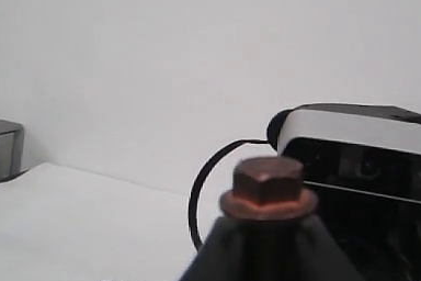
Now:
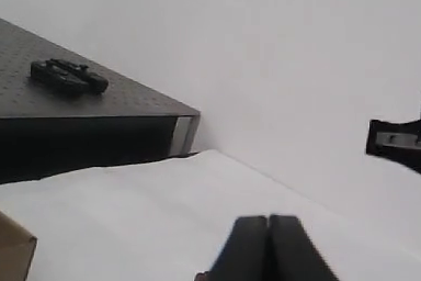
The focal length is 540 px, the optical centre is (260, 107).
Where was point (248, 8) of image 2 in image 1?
[51, 1]
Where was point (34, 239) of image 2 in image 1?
out of view
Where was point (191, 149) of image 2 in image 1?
[21, 167]
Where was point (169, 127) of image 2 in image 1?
out of view
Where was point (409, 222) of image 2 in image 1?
hidden
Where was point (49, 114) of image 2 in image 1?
out of view
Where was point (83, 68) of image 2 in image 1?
out of view
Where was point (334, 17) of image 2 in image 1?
out of view
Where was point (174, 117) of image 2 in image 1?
out of view
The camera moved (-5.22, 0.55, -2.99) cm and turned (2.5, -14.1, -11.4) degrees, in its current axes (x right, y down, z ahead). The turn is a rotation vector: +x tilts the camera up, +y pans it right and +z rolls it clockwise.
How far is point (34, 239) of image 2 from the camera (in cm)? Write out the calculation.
Match in image 1: out of view, so can't triangulate
Estimated depth ≈ 39.4 cm
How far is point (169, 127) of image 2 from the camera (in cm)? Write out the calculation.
Match in image 1: out of view, so can't triangulate
Estimated depth ≈ 88.0 cm
